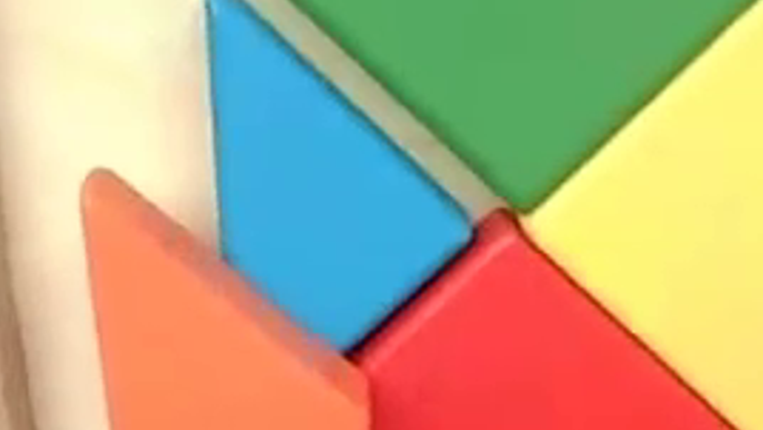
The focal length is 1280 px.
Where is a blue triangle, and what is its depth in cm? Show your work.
Location: (334, 223)
Opposite edges: (223, 234), (349, 102)
Size in pixels = √((349 − 223)² + (234 − 102)²) = 182 px
Real size ≈ 1.8 cm
Depth = focal length × real size ÷ size in pixels = 1280 × 1.8 ÷ 182 = 12.7 cm
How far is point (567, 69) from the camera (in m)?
0.118
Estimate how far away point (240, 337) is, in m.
0.126
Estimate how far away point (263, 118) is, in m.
0.121
